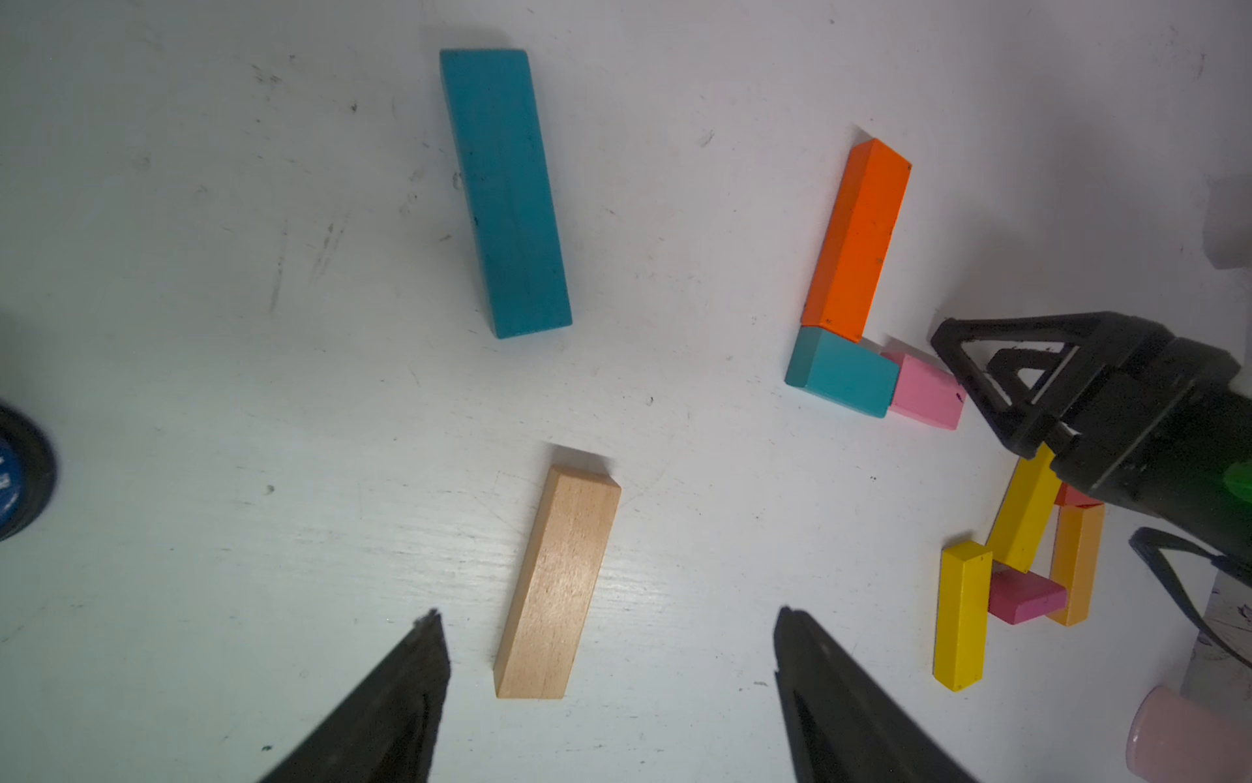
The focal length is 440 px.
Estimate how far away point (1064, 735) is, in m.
0.38
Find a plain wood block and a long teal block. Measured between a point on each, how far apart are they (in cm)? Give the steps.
Plain wood block: pixel (576, 515), depth ≈ 17.6 cm
Long teal block: pixel (489, 88), depth ≈ 14.7 cm
Difference in the image plane ≈ 14.4 cm
Depth difference = 17.6 - 14.7 = 2.9 cm
Total distance = √(difference in the image plane² + depth difference²) = √(14.4² + 2.9²) = 14.7 cm
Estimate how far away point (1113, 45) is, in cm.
28.7
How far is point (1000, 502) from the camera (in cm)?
30.3
